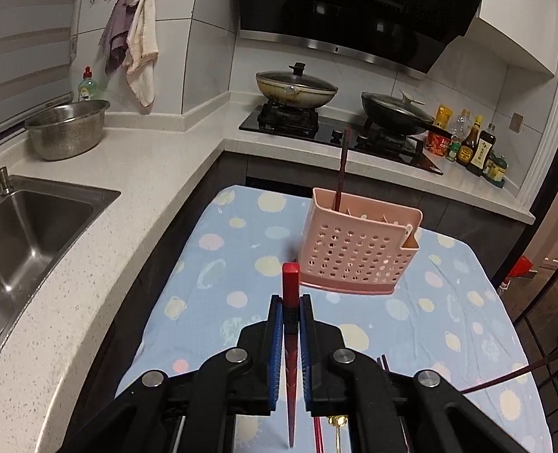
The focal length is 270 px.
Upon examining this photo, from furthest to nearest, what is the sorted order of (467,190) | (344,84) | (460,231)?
(344,84), (460,231), (467,190)

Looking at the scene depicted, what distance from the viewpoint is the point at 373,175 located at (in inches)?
31.66

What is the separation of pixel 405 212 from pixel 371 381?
0.405 m

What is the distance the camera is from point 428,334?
14.85 inches

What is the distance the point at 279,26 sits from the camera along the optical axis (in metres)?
0.955

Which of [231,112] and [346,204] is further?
[231,112]

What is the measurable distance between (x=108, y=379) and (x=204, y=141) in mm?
634

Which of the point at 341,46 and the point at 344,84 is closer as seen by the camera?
the point at 341,46

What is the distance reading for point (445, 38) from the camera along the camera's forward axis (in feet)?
2.572

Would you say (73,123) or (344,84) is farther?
(344,84)

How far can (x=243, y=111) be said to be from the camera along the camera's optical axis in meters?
1.093

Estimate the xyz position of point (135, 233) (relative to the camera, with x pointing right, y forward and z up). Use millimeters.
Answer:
(-218, 376, -10)

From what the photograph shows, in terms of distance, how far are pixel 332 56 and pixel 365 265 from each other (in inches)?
43.57

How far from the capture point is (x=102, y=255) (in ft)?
1.069

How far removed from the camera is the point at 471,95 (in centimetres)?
107.8

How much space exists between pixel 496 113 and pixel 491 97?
10.0cm

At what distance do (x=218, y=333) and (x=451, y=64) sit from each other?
152.0 centimetres

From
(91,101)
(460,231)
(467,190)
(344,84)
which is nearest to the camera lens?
(91,101)

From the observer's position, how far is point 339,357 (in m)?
0.071

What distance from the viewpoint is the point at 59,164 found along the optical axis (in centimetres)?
51.8

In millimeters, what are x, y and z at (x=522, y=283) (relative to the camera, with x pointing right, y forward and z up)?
(2227, 1727, -518)

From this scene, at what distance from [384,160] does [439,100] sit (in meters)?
0.697

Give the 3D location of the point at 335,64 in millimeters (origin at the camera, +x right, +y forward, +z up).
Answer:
(257, 1112, 765)
